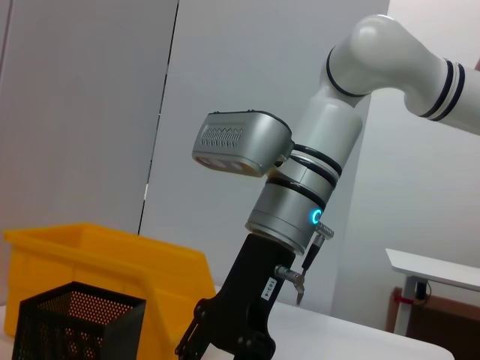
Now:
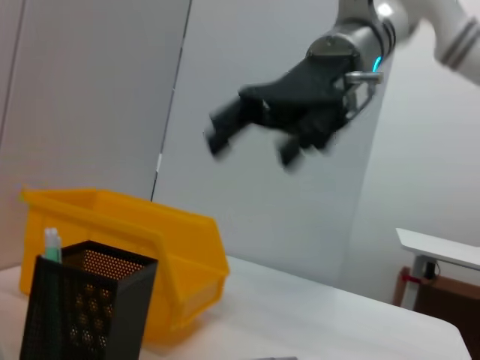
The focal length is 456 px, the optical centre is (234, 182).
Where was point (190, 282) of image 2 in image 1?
[180, 318]
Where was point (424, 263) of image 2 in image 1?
[416, 283]
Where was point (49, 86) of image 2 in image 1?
[32, 122]
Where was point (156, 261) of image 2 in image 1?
[144, 301]
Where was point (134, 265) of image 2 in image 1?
[122, 306]
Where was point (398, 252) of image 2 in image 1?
[389, 272]
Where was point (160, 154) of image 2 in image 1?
[147, 184]
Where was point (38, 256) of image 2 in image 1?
[22, 302]
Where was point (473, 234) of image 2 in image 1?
[462, 252]
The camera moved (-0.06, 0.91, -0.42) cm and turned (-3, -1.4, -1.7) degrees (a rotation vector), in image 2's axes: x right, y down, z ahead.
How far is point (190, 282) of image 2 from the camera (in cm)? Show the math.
Match in image 1: (180, 318)
Lens distortion: small
With the camera's turn undone = (180, 318) rotated by (3, 1.4, 1.7) degrees = (188, 291)
Disparity in y = 291 − 282 = 9 px, too small to triangulate
Depth ≈ 57.4 cm
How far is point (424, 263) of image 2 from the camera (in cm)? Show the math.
Match in image 1: (416, 283)
Lens distortion: small
With the camera's turn undone = (416, 283) rotated by (3, 1.4, 1.7) degrees = (424, 265)
Disparity in y = 265 − 263 = 2 px, too small to triangulate
Depth ≈ 210.9 cm
